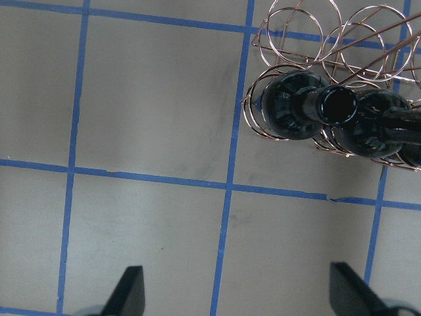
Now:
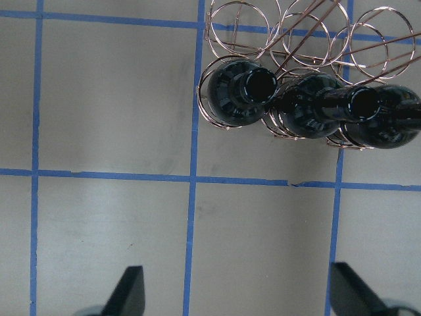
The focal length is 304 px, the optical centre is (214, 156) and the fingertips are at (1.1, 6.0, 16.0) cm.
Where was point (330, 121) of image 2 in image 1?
[393, 142]
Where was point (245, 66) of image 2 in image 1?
[304, 79]
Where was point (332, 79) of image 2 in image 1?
[395, 96]
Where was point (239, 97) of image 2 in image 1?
[300, 112]
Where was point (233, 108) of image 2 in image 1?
[290, 121]
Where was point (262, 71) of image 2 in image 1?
[345, 91]
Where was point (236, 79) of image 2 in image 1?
[299, 93]
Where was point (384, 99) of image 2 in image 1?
out of view
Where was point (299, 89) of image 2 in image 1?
[360, 106]
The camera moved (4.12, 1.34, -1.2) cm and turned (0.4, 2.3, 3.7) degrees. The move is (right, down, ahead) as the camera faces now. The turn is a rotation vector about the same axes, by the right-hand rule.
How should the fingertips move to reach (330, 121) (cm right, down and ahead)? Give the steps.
In image 1: (393, 142)
Lens distortion: small
Without the rotation = (393, 142) rotated by (-0.4, -2.3, -3.7) degrees = (376, 134)
Shift in x = 376 − 330 = 46 px
Pixels from centre = 376 − 214 = 162 px
Depth = (focal length × move right − pixels from centre × move ahead) ÷ shift = (304 × 4.12 − 162 × (-1.2)) ÷ 46 = (1252.48 − (-194.4)) ÷ 46 = 1446.88 ÷ 46 = 31.5 cm
Right of the camera = (x − centre x) × depth ÷ focal length = (330 − 214) × 31.5 ÷ 304 = 12.0 cm
Down from the camera = (y − centre y) × depth ÷ focal length = (121 − 156) × 31.5 ÷ 304 = -3.6 cm
Offset = (right, down, depth) − fingertips = (12.0, -3.6, 31.5) − (1.1, 6.0, 16.0) = (10.9, -9.6, 15.5) cm
Would the fingertips close on that exact spot? no
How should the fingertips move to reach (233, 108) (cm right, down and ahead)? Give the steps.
In image 1: (290, 121)
Lens distortion: small
Without the rotation = (290, 121) rotated by (-0.4, -2.3, -3.7) degrees = (275, 119)
Shift in x = 275 − 233 = 42 px
Pixels from centre = 275 − 214 = 61 px
Depth = (focal length × move right − pixels from centre × move ahead) ÷ shift = (304 × 4.12 − 61 × (-1.2)) ÷ 42 = (1252.48 − (-73.2)) ÷ 42 = 1325.68 ÷ 42 = 31.6 cm
Right of the camera = (x − centre x) × depth ÷ focal length = (233 − 214) × 31.6 ÷ 304 = 2.0 cm
Down from the camera = (y − centre y) × depth ÷ focal length = (108 − 156) × 31.6 ÷ 304 = -5.0 cm
Offset = (right, down, depth) − fingertips = (2.0, -5.0, 31.6) − (1.1, 6.0, 16.0) = (0.9, -11.0, 15.6) cm
Would the fingertips close on that exact spot? no
